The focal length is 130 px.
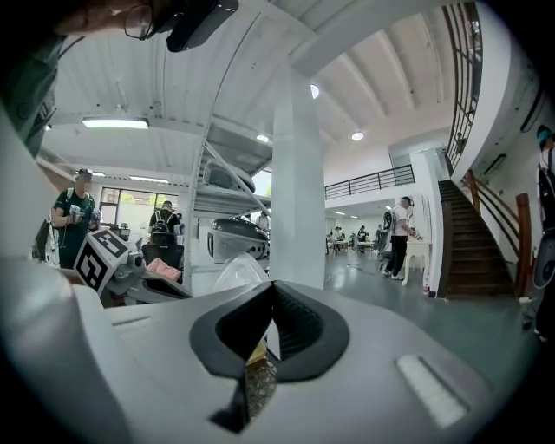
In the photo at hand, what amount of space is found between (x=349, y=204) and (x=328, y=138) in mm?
3276

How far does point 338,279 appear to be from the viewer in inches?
87.22

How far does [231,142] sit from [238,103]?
45.82 inches

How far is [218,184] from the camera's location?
80.6 centimetres

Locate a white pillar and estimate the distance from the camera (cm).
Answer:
(297, 183), 68.6 cm

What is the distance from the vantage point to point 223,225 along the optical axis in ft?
2.493

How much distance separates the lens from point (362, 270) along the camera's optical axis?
8.693 feet

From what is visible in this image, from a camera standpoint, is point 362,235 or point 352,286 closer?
point 352,286

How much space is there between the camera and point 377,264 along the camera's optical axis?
9.611 ft

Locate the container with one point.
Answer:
(238, 271)

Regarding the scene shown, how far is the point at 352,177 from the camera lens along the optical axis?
5.596 m

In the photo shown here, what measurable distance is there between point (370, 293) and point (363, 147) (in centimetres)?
625.8

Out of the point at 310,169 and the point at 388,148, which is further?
the point at 388,148

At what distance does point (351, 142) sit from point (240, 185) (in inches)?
278.70

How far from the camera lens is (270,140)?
0.937 meters

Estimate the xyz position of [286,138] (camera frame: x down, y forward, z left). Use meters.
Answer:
(-0.481, 0.717, -0.065)

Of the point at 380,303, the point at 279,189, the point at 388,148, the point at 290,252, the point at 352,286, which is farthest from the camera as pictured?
the point at 388,148

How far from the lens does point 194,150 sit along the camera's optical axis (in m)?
2.447

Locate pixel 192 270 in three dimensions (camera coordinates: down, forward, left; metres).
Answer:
(0.267, 0.572, 0.423)
